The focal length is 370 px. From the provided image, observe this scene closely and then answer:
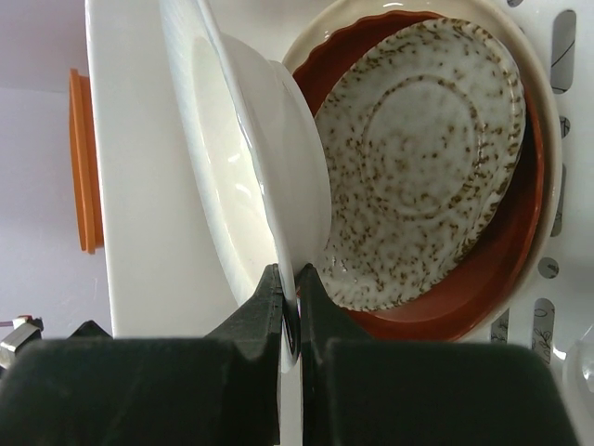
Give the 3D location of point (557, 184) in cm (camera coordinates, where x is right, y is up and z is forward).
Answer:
(9.7, 1.6, 13.4)

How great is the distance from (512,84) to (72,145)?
869mm

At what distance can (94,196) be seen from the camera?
1.621ft

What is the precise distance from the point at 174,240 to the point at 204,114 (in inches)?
4.31

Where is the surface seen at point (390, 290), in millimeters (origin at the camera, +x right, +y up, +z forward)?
(49, -34, 193)

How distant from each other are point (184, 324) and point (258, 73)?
0.214 metres

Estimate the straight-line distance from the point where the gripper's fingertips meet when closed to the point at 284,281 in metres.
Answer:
0.030

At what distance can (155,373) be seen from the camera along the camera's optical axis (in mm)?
33

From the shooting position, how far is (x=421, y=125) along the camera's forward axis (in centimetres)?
16.7

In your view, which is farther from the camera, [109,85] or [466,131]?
[109,85]

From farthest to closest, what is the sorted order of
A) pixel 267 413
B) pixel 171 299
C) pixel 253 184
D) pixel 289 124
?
pixel 171 299
pixel 253 184
pixel 289 124
pixel 267 413

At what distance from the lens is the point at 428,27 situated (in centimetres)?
14.5

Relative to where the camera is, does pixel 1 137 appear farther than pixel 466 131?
Yes

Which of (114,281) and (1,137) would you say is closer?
(114,281)

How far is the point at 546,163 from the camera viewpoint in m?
0.135

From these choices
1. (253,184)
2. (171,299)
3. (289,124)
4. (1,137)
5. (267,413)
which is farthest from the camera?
(1,137)

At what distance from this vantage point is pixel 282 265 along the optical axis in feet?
0.395

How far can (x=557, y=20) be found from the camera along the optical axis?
0.141 m

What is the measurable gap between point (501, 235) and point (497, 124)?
4.5 cm

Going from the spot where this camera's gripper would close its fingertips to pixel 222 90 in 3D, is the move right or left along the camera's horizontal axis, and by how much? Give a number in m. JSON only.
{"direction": "left", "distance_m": 0.039}

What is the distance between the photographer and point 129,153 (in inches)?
10.20

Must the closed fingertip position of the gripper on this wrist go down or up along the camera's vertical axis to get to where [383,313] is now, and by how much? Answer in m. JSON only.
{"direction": "down", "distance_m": 0.030}

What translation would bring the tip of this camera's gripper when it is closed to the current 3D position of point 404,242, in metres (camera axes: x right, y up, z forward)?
(0.055, 0.011, 0.035)

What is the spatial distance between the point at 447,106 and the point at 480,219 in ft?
0.168

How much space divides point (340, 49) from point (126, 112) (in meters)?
0.156

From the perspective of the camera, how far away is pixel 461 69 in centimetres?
14.6

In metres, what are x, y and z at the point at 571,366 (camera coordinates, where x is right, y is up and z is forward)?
(0.112, -0.057, 0.147)
